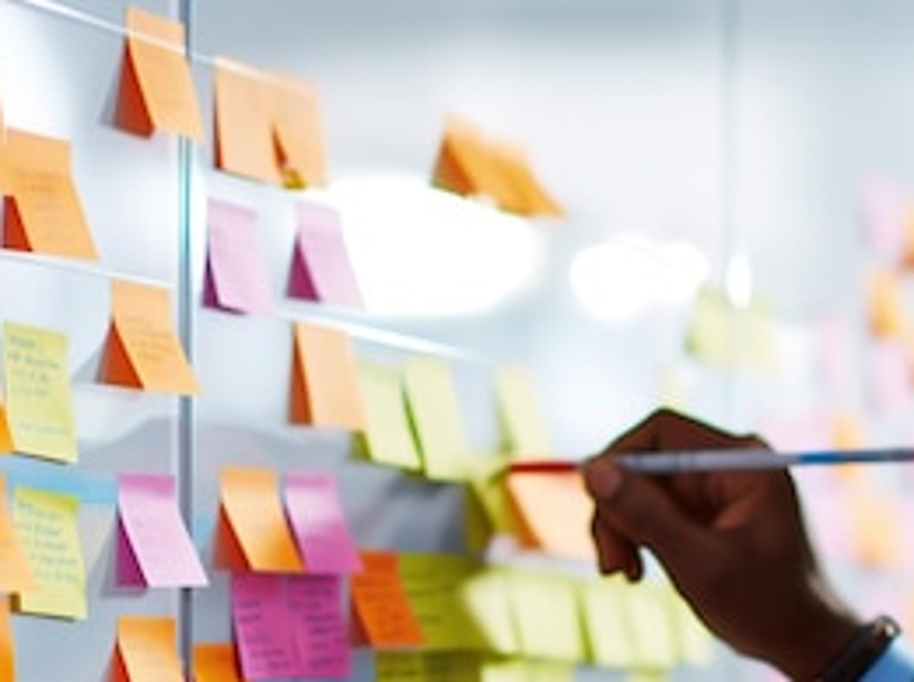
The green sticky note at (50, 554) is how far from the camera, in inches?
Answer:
87.4
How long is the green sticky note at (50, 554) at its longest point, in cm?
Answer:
6.8
